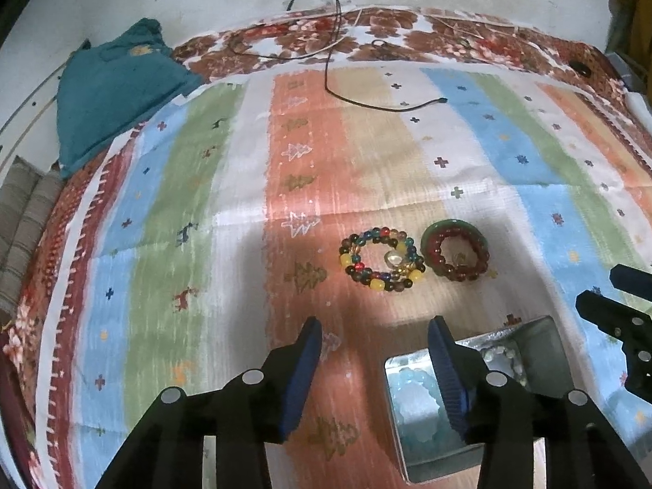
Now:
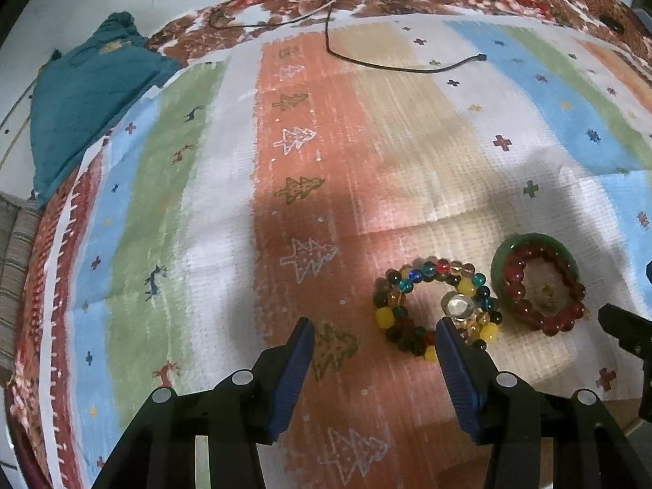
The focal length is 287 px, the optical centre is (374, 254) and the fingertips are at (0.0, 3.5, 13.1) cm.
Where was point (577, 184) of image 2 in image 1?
[495, 190]
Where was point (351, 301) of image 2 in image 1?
[325, 250]
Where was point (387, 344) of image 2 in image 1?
[345, 276]
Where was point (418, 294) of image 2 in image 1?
[369, 249]
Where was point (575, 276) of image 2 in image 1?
[482, 247]
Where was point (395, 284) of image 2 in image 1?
[354, 242]
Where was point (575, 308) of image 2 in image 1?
[480, 267]
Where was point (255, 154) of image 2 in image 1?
[267, 158]
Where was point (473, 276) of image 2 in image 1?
[405, 239]
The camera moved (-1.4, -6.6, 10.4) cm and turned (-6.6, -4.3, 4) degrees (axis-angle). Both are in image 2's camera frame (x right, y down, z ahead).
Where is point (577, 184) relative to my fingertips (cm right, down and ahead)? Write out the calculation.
In image 1: (495, 190)
Lens distortion: too large to triangulate
Depth ≈ 21.3 cm
Right of the camera ≈ 18.9 cm
Down from the camera ≈ -6.5 cm
From the fingertips = (right, down, depth) − fingertips = (18.9, -6.5, 21.3) − (0.0, 3.5, 13.1) = (18.9, -10.0, 8.2) cm
Between the fingers? no
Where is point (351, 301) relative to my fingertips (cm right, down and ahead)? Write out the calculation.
In image 1: (325, 250)
Lens distortion: small
With the camera's turn undone = (325, 250) rotated by (6.6, 4.3, -4) degrees = (345, 220)
Disparity in y = 220 − 301 = -81 px
Pixels from centre = 220 − 254 = -34 px
Depth = (focal length × move down − pixels from centre × move ahead) / disparity = (287 × (-6.6) − (-34) × 10.4) / (-81) = (-1894.2 − (-353.6)) / (-81) = -1540.6 / (-81) = 19.0 cm
Right of the camera = (x − centre x) × depth / focal length = (351 − 374) × 19.0 / 287 = -1.5 cm
Down from the camera = (y − centre y) × depth / focal length = (301 − 254) × 19.0 / 287 = 3.1 cm
From the fingertips = (right, down, depth) − fingertips = (-1.5, 3.1, 19.0) − (0.0, 3.5, 13.1) = (-1.5, -0.4, 5.9) cm
Between the fingers? no
